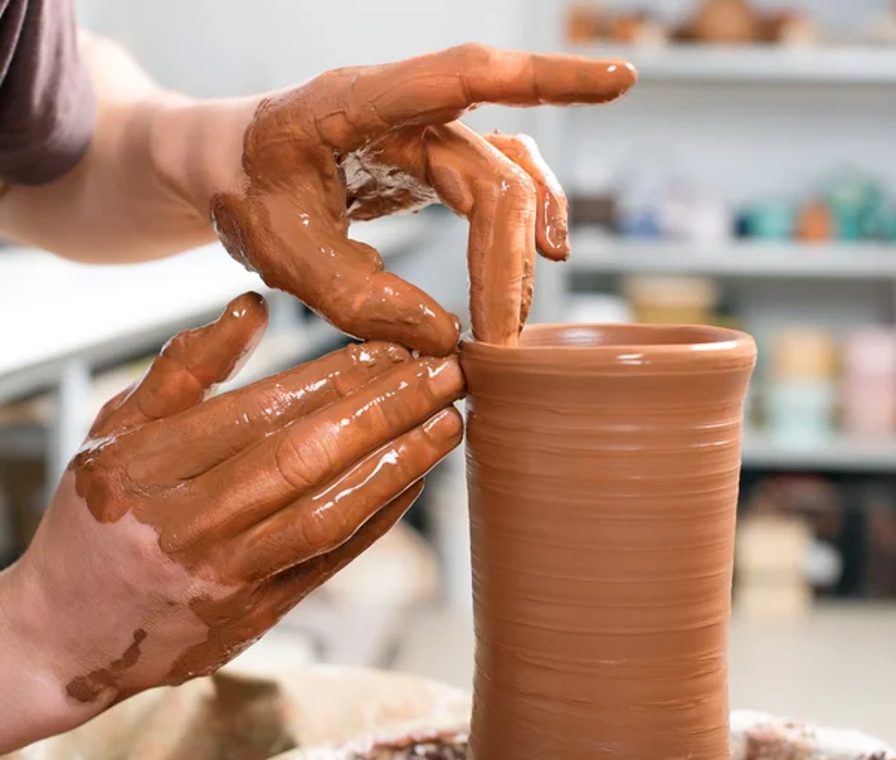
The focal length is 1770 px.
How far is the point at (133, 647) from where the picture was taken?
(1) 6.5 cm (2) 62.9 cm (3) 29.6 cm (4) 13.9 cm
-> 2
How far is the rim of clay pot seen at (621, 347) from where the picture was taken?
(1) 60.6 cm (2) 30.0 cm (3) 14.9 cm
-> 1
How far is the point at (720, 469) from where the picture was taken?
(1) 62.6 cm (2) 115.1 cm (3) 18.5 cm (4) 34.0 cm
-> 1
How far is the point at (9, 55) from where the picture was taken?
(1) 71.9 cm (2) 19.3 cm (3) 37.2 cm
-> 1
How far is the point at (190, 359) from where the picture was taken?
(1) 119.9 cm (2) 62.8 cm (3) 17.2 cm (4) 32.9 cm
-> 2
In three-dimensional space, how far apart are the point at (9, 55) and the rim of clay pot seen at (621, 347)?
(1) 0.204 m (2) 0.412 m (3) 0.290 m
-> 3
